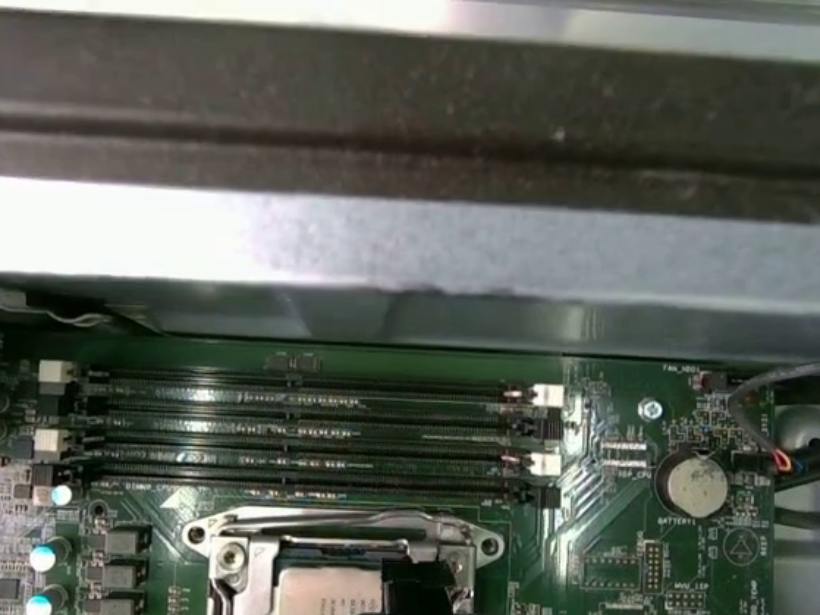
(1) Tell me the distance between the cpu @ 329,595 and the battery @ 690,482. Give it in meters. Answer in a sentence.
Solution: The cpu @ 329,595 and the battery @ 690,482 are 0.120 meters apart.
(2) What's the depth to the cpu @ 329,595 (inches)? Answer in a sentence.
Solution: The distance between the lens and the cpu @ 329,595 is 7.0 inches.
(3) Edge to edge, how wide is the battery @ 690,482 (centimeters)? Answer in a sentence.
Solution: Measured across, the battery @ 690,482 comes to 2.3 centimeters.
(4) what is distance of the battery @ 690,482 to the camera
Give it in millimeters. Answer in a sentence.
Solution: The estimated depth of the battery @ 690,482 from the camera is 186 millimeters.
